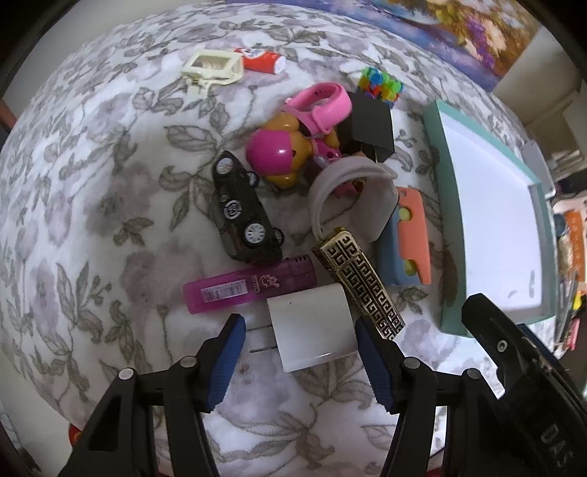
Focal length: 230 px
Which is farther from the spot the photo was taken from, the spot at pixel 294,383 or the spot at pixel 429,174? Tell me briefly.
Probably the spot at pixel 429,174.
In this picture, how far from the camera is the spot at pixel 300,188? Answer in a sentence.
It's roughly 15.0 cm from the lens.
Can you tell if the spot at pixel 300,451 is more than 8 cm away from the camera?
Yep
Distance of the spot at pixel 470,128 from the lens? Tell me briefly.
About 17.5 cm.
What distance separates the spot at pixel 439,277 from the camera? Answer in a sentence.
The depth is 15.9 cm.
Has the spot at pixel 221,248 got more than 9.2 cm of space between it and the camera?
Yep
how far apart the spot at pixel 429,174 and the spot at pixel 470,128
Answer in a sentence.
My estimate is 11.3 cm.
